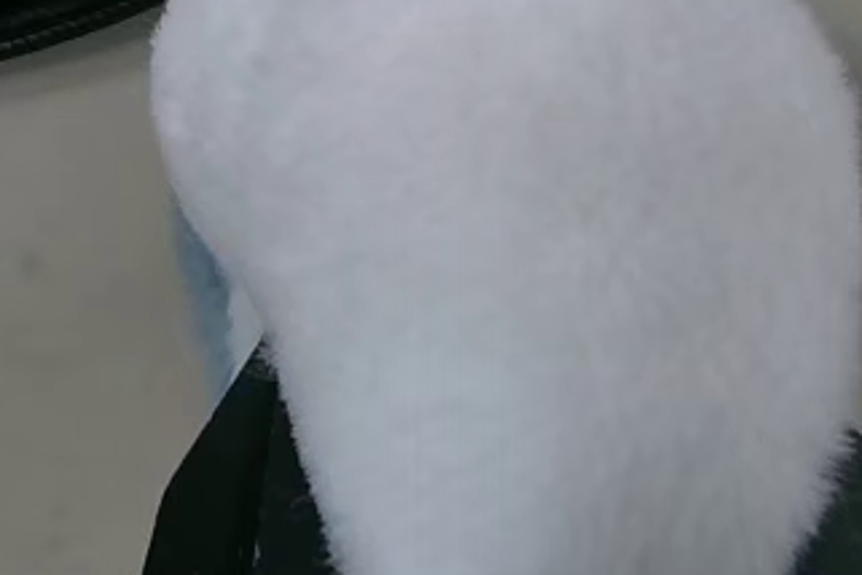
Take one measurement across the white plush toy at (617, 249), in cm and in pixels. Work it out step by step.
True span ≈ 3.9 cm
Endpoints: (266, 356), (859, 176)
Span in pixels = √((859 − 266)² + (356 − 176)²) = 620 px
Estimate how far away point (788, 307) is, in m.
0.061
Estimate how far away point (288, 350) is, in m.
0.066
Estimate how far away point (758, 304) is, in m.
0.060
